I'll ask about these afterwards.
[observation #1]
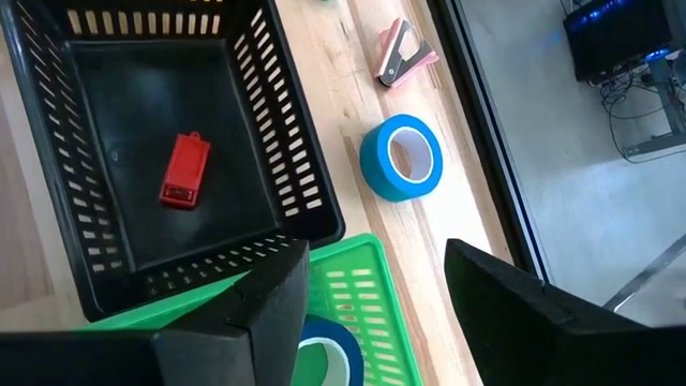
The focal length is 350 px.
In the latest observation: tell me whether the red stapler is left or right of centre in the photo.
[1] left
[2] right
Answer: [1]
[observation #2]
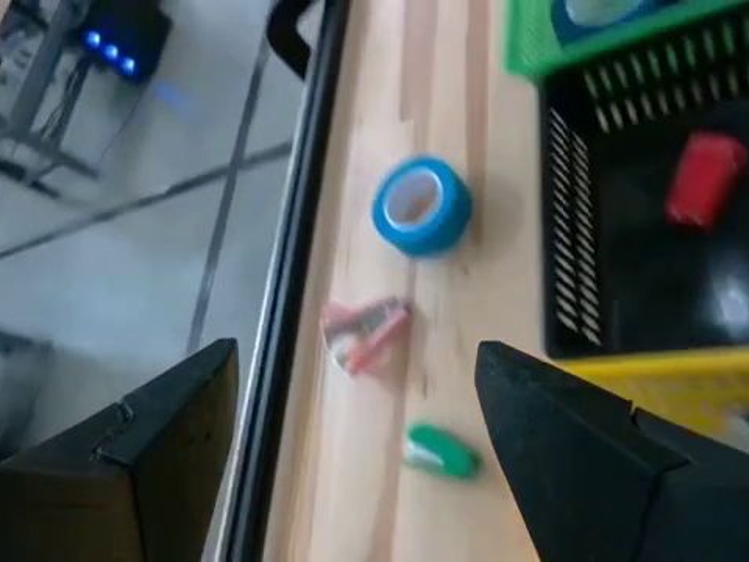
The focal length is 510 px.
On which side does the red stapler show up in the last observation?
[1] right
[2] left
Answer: [1]
